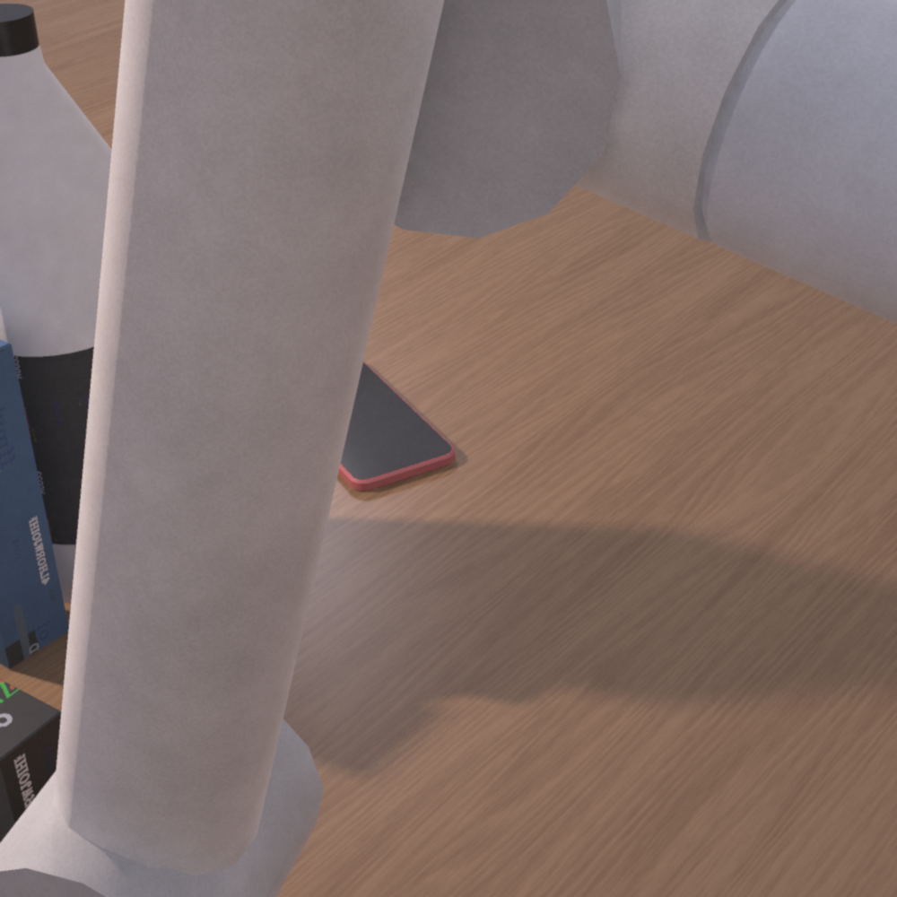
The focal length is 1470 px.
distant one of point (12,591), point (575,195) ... point (575,195)
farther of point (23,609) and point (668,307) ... point (668,307)
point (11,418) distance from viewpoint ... 70.8 cm
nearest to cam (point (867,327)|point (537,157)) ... point (537,157)
